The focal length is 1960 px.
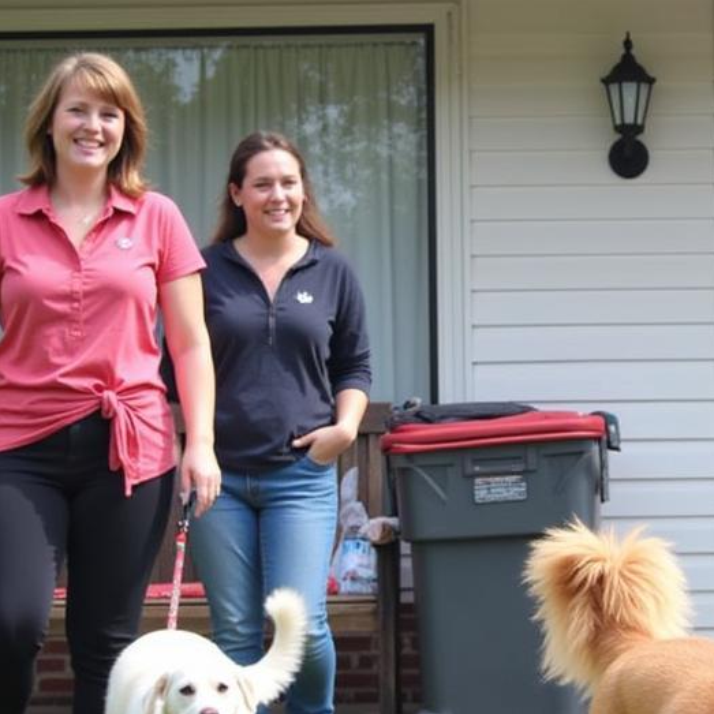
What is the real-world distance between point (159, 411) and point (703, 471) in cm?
366

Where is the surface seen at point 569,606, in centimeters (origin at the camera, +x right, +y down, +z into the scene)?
(44, 52, 404)

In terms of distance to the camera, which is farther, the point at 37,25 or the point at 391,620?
the point at 37,25

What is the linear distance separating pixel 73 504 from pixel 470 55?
3946 millimetres

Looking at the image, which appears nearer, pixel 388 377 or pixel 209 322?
pixel 209 322

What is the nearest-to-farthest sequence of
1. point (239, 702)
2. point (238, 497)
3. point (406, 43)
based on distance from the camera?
point (239, 702) < point (238, 497) < point (406, 43)

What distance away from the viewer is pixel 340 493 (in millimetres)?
8314

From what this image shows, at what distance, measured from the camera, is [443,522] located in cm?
735

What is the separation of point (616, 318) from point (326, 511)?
8.34ft

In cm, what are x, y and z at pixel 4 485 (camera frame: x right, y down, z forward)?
(-92, 34, 520)

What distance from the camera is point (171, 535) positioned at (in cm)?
843

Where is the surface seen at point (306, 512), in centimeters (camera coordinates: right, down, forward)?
(-16, 49, 620)

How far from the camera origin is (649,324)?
27.6 feet

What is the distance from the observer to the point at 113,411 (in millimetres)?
5186

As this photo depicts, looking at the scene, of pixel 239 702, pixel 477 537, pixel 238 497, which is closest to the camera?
pixel 239 702

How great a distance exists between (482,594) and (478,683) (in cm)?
34

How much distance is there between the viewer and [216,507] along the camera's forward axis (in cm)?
621

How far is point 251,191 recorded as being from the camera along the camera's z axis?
20.5 feet

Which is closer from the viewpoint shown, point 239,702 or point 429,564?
point 239,702

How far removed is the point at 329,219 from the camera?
899cm

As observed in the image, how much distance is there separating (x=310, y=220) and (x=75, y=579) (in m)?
1.64

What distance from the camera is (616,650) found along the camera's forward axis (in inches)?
157

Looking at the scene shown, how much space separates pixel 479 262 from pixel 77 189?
3.42 meters
